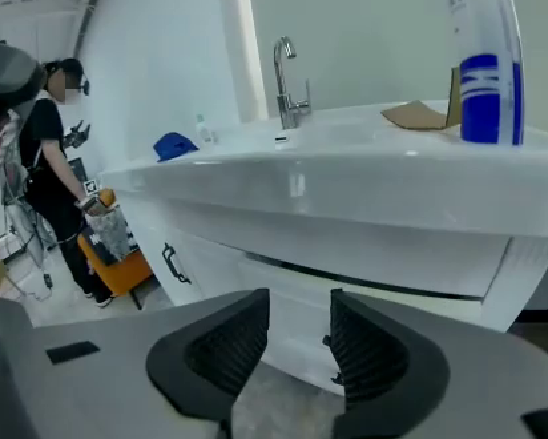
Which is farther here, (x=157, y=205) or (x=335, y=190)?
(x=157, y=205)

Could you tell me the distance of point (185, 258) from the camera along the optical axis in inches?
18.17

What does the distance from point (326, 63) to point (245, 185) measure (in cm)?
74.2

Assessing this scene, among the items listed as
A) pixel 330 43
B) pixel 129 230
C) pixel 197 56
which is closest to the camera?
pixel 330 43

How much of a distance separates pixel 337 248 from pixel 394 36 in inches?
29.85

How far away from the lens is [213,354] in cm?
7.3

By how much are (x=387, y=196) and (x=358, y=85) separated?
716mm

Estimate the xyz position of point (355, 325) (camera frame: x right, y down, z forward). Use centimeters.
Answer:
(3.7, 5.1, 8.5)

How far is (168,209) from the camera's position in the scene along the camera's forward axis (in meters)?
0.384

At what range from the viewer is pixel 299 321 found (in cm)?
28.7

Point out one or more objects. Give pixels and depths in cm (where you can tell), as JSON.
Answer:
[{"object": "small dark handle", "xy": [327, 342]}, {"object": "basin", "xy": [377, 182], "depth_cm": 10.3}, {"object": "white sink cabinet", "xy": [403, 274], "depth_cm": 15.8}, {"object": "spray bottle", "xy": [482, 44]}]

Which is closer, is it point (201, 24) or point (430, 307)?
point (430, 307)

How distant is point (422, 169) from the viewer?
84 mm

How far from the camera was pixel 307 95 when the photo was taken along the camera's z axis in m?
0.522

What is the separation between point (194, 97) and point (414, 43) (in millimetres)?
959

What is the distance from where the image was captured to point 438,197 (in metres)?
0.085

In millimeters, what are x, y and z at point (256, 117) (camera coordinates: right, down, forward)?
(-88, -450, 814)

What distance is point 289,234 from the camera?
219mm
